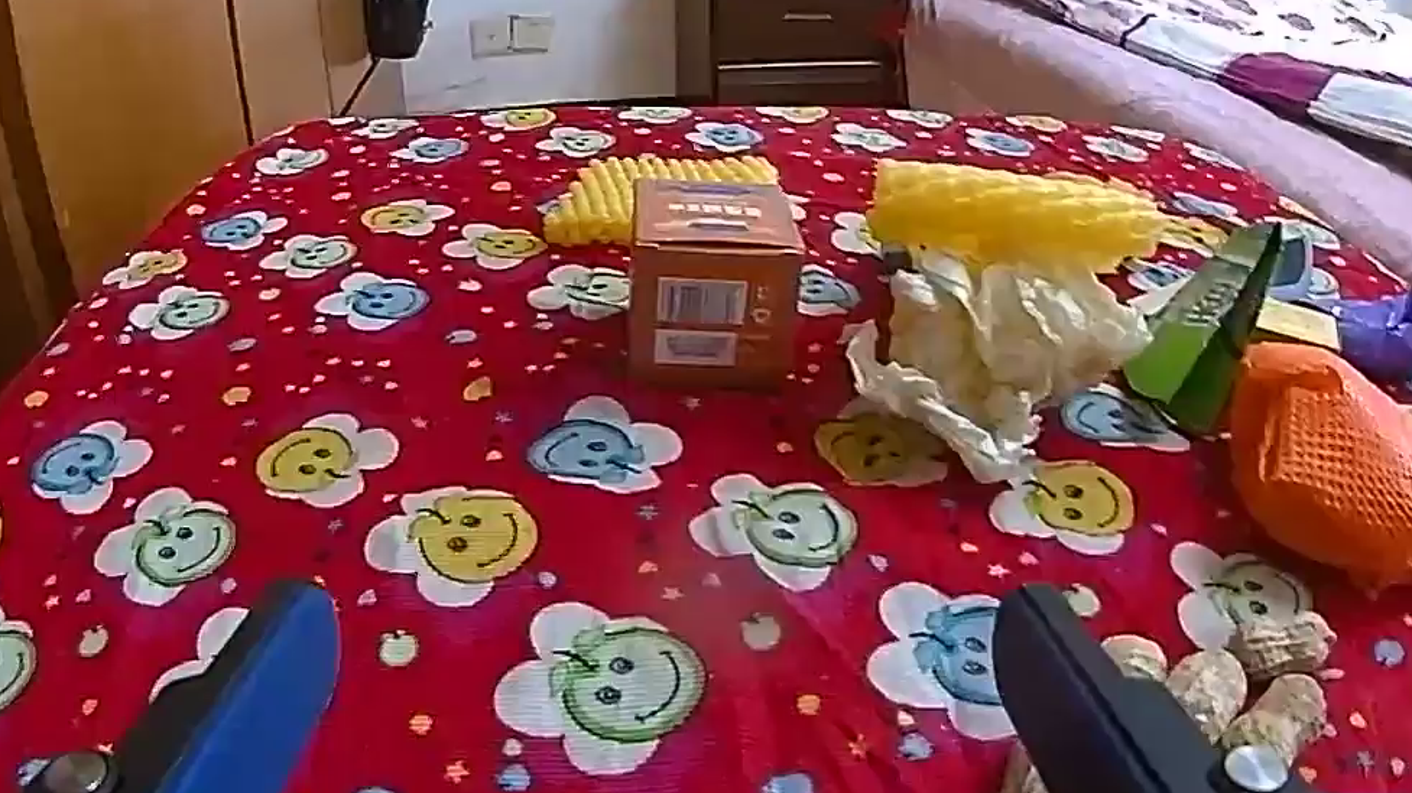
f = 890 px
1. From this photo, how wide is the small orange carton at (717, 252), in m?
0.042 m
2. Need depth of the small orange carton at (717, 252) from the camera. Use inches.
8.8 in
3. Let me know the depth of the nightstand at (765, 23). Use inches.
65.2 in
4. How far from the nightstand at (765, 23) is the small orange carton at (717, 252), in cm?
156.4 cm
